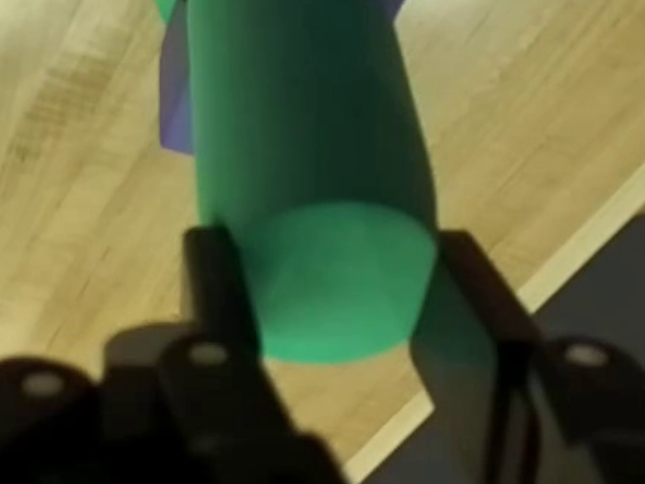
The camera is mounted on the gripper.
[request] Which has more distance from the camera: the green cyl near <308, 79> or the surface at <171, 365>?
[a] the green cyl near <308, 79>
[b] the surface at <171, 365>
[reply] a
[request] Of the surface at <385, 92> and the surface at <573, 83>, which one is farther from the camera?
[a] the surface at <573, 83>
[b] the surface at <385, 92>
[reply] a
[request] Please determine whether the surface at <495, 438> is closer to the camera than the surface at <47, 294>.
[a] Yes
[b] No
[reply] a
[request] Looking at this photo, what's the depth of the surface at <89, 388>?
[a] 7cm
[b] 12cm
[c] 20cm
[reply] b
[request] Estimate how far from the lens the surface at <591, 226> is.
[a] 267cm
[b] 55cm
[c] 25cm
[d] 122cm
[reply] b
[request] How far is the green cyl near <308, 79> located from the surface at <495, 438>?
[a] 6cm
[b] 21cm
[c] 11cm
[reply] a
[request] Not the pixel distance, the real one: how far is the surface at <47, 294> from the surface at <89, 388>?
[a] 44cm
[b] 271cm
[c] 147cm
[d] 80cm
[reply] a
